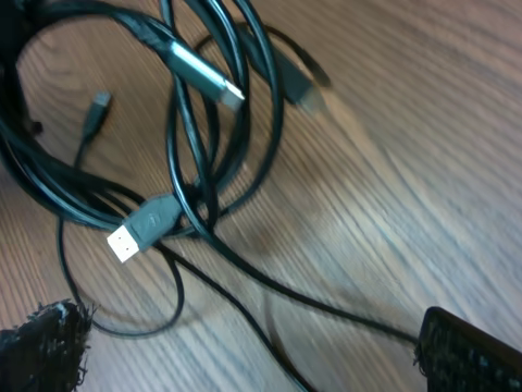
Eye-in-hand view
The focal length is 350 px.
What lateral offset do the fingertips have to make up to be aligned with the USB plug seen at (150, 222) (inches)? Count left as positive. 1.8
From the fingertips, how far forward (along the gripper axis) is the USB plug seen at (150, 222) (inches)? 2.4
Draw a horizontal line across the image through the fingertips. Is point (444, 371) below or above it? below
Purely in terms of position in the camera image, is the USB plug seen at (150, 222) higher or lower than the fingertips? higher
